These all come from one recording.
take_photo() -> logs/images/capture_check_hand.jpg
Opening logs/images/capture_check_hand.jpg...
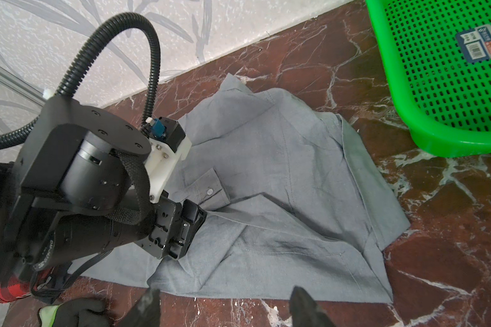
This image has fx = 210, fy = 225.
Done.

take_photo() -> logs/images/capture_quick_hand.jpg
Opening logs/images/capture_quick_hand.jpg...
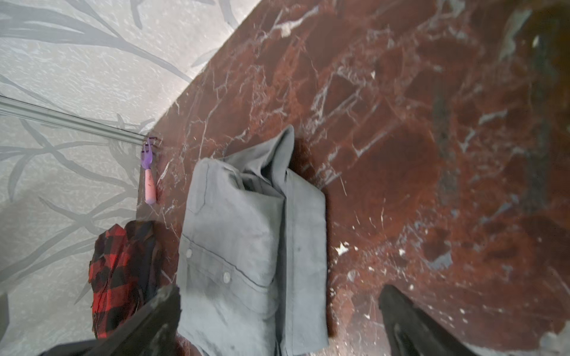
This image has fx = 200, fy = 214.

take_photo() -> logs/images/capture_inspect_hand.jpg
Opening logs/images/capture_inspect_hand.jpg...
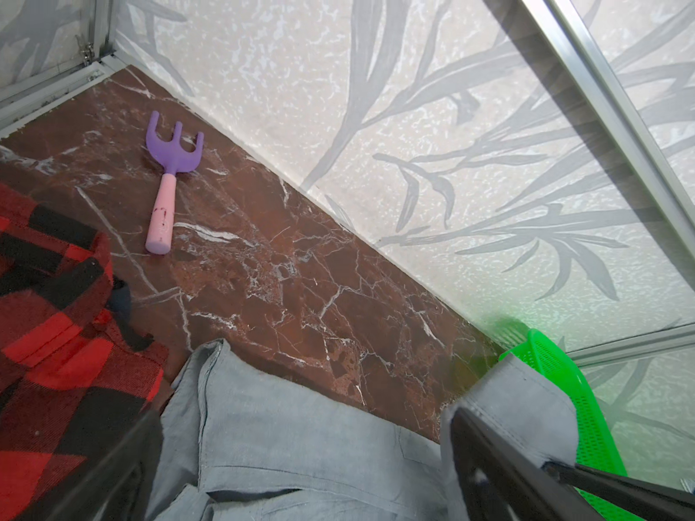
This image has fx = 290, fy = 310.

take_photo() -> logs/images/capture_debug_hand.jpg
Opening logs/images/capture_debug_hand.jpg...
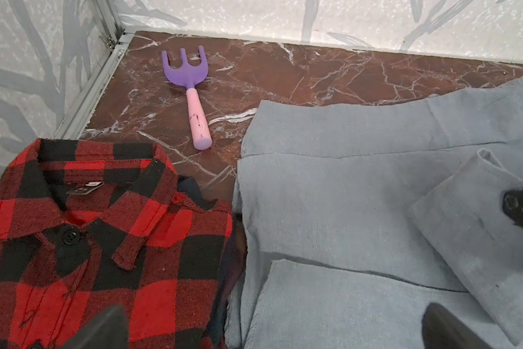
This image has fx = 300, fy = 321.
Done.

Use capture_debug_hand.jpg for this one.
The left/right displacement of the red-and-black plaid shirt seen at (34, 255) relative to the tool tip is 20.0 cm to the left.
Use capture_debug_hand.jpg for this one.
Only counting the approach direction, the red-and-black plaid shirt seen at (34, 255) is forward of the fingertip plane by 12.9 cm.
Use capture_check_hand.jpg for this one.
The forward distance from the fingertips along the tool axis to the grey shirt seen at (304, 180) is 21.3 cm.
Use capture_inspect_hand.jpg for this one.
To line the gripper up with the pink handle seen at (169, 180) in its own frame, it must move 0.5 cm up.
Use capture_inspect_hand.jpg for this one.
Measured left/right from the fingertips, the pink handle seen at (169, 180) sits 16.9 cm to the left.
